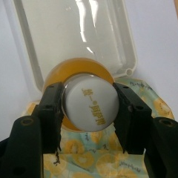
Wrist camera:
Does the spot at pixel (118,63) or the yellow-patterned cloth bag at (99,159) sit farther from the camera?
The spot at pixel (118,63), it's more distant.
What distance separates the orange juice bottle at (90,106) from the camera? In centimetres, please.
Depth: 9.2 centimetres.
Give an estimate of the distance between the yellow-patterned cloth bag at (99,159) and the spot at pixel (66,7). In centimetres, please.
I'd say 30.0 centimetres.
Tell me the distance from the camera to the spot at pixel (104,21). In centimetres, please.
Estimated at 34.5 centimetres.
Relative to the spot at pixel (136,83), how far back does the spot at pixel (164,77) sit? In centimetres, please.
Roughly 9.5 centimetres farther from the camera.
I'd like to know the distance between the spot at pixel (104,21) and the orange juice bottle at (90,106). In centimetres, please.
Roughly 29.7 centimetres.
